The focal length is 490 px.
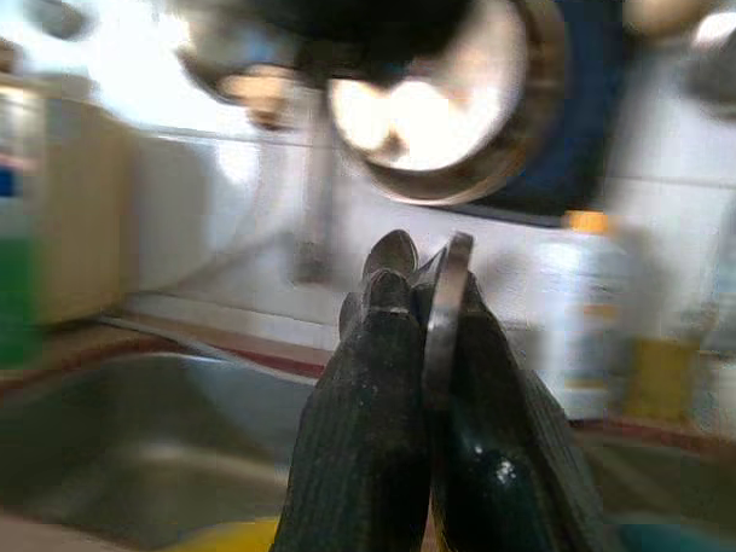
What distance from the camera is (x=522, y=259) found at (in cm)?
59.9

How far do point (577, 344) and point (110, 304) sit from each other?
0.603m

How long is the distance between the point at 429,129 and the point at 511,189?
0.115m

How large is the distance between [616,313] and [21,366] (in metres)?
0.620

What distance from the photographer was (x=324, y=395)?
0.206 ft

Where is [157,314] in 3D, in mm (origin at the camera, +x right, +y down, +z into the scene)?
(-313, 57, 727)

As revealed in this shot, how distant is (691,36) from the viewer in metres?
0.496

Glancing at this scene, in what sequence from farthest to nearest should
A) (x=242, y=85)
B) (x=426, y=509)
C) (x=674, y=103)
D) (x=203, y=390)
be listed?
(x=203, y=390)
(x=674, y=103)
(x=242, y=85)
(x=426, y=509)

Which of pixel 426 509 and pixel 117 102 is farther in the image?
pixel 117 102

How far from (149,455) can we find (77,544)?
0.361m

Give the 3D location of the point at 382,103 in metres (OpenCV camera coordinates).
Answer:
(0.016, -0.196, 0.550)

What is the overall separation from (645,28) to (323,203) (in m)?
0.409

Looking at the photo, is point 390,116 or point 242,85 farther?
point 390,116

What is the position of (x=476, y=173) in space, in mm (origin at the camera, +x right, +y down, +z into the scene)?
(120, -114, 537)

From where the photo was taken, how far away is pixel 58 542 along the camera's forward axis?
0.279 metres

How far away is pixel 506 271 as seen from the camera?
60.4cm

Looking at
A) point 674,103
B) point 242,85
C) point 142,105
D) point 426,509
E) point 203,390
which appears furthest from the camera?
point 142,105

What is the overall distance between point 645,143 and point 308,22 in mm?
398

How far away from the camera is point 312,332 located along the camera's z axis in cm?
67.6

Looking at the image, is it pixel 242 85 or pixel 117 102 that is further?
pixel 117 102

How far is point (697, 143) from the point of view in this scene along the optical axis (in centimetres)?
54.3

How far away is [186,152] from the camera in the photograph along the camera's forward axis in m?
0.685

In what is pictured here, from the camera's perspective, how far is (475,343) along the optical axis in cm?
6.6
